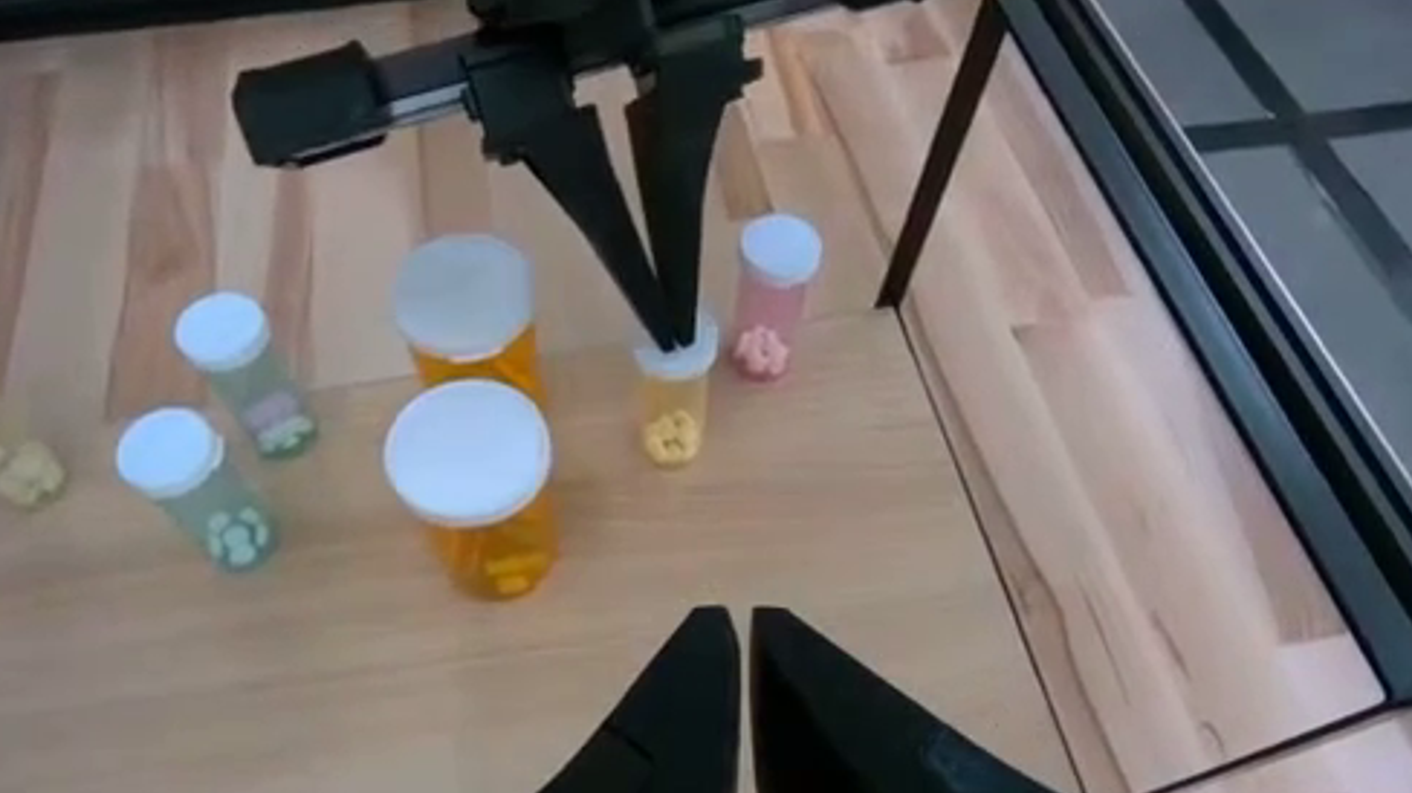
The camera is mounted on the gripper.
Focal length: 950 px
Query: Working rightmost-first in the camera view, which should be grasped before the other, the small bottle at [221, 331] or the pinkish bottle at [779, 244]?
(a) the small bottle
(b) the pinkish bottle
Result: b
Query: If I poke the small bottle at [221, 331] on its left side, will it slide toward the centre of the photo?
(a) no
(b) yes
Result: b
